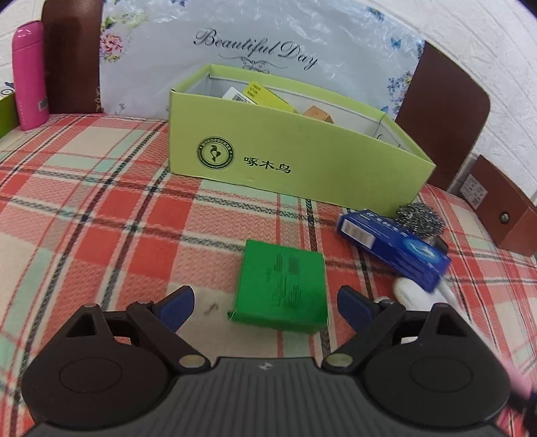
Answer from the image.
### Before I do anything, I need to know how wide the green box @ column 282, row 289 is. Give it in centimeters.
Approx. 6.1 centimeters.

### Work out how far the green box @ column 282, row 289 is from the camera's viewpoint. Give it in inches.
Approx. 6.3 inches.

